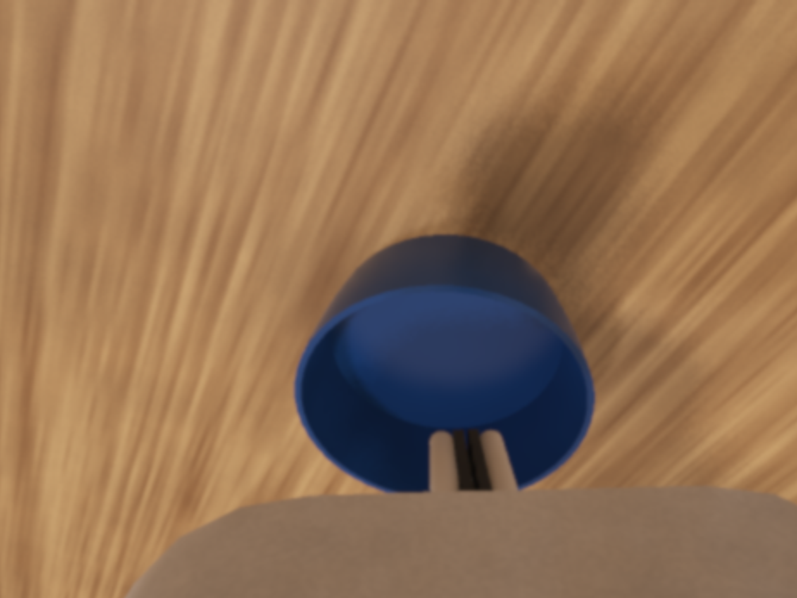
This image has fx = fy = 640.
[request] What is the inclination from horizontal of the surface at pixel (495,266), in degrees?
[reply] 81
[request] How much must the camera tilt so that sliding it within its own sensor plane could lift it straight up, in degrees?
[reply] 55
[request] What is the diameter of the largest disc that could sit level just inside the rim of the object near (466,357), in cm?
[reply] 8.1
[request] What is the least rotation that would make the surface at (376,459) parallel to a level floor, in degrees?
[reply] 83
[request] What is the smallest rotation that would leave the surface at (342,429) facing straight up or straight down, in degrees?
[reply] 83
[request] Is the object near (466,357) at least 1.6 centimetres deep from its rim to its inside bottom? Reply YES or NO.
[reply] YES
